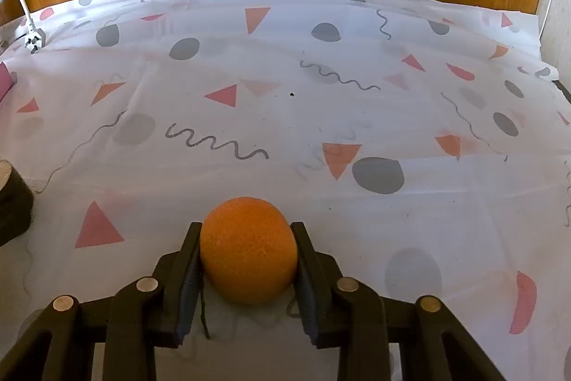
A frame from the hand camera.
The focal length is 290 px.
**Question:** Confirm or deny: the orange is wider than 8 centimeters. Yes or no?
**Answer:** no

